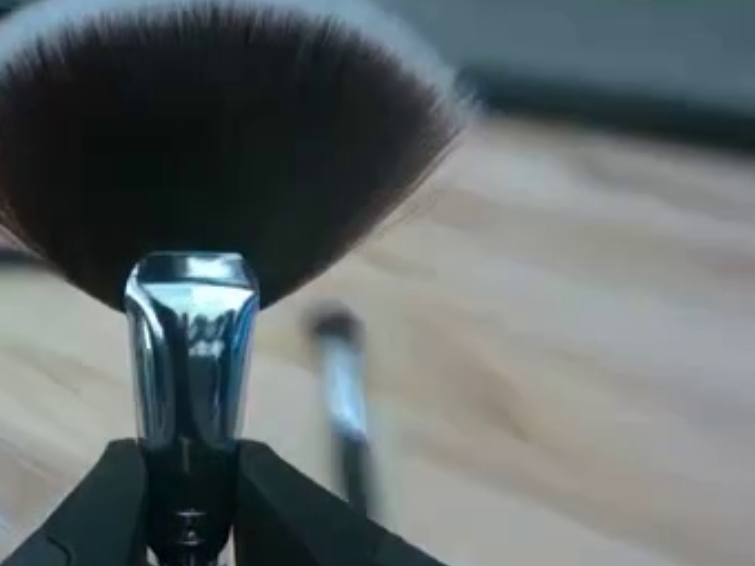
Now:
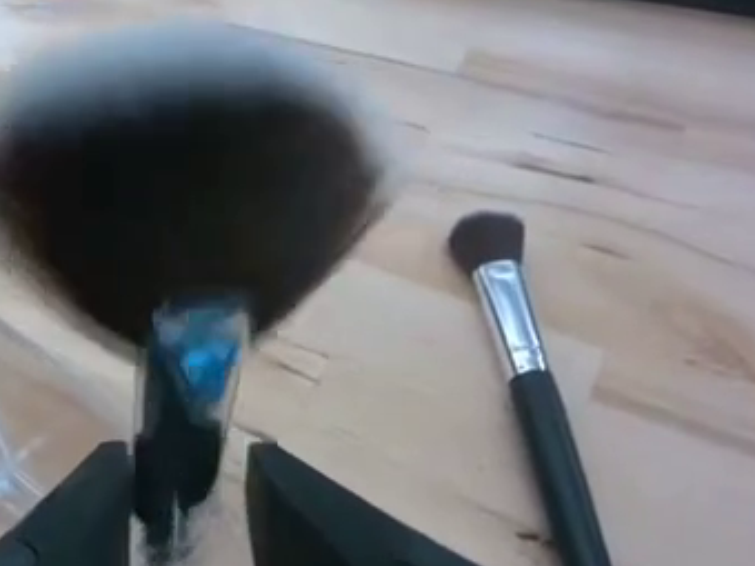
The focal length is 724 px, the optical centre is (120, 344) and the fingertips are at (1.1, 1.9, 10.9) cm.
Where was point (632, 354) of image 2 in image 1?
[432, 414]
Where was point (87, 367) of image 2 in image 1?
[27, 436]
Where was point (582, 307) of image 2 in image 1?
[400, 376]
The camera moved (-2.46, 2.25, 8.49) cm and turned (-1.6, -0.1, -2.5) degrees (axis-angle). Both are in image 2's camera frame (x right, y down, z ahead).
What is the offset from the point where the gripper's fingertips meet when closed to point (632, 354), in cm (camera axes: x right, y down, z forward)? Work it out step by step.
Match in image 1: (432, 414)
Lens distortion: small
Corrected for the turn = (432, 414) rotated by (1.6, 0.1, 2.5) degrees = (430, 407)
Shift in x = 430 - 632 = -202 px
Pixels from centre = 430 - 120 = 310 px
Depth = (focal length × move right - pixels from centre × move ahead) / shift = (724 × (-2.46) - 310 × 8.49) / (-202) = (-1781.04 - 2631.9) / (-202) = -4412.94 / (-202) = 21.8 cm
Right of the camera ≈ 15.6 cm
Down from the camera ≈ 0.3 cm
From the fingertips = (right, down, depth) - fingertips = (15.6, 0.3, 21.8) - (1.1, 1.9, 10.9) = (14.5, -1.6, 10.9) cm
Between the fingers? no
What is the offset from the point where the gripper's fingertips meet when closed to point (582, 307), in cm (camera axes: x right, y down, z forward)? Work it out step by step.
Match in image 1: (400, 376)
Lens distortion: small
Corrected for the turn = (400, 376) rotated by (1.6, 0.1, 2.5) degrees = (400, 368)
Shift in x = 400 - 582 = -182 px
Pixels from centre = 400 - 120 = 280 px
Depth = (focal length × move right - pixels from centre × move ahead) / shift = (724 × (-2.46) - 280 × 8.49) / (-182) = (-1781.04 - 2377.2) / (-182) = -4158.24 / (-182) = 22.8 cm
Right of the camera ≈ 14.7 cm
Down from the camera ≈ -1.2 cm
From the fingertips = (right, down, depth) - fingertips = (14.7, -1.2, 22.8) - (1.1, 1.9, 10.9) = (13.6, -3.1, 11.9) cm
Between the fingers? no
